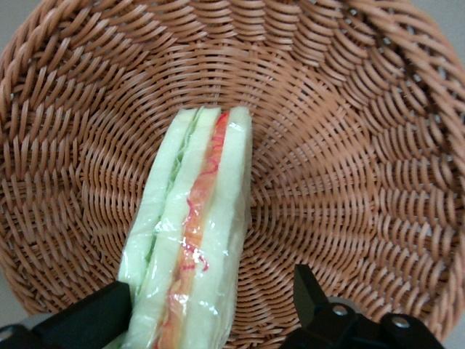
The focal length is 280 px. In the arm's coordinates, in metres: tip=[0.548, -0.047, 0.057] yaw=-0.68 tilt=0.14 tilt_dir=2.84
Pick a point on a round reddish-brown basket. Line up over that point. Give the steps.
Round reddish-brown basket: pixel (349, 182)
Where the gripper would land: (213, 268)
Gap right in the picture: about 0.083 m
Gap up in the picture: about 0.044 m
Picture right, in the arm's axes = (cos(yaw), sin(yaw)) = (cos(-0.68), sin(-0.68)) = (0.778, -0.629)
Picture up, in the arm's axes = (-sin(yaw), cos(yaw)) = (0.629, 0.778)
Move = gap right * picture right + gap up * picture up = 0.083 * (0.778, -0.629) + 0.044 * (0.629, 0.778) = (0.092, -0.018) m
Goal = tip + move = (0.548, -0.047) + (0.092, -0.018) = (0.640, -0.065) m
Length of the move = sqrt(0.092^2 + (-0.018)^2) = 0.094 m
Already lined up (within 0.02 m)? 0.094 >= 0.02, so no
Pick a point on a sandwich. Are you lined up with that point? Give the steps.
Sandwich: pixel (197, 233)
Where the gripper would land: (213, 268)
Gap right in the picture: about 0.000 m
Gap up in the picture: about 0.038 m
Picture right, in the arm's axes = (cos(yaw), sin(yaw)) = (cos(-0.68), sin(-0.68)) = (0.778, -0.629)
Picture up, in the arm's axes = (-sin(yaw), cos(yaw)) = (0.629, 0.778)
Move = gap right * picture right + gap up * picture up = 0.000 * (0.778, -0.629) + 0.038 * (0.629, 0.778) = (0.024, 0.030) m
Goal = tip + move = (0.548, -0.047) + (0.024, 0.030) = (0.572, -0.017) m
Length of the move = sqrt(0.024^2 + 0.030^2) = 0.038 m
Lined up (within 0.02 m)? 0.038 >= 0.02, so no
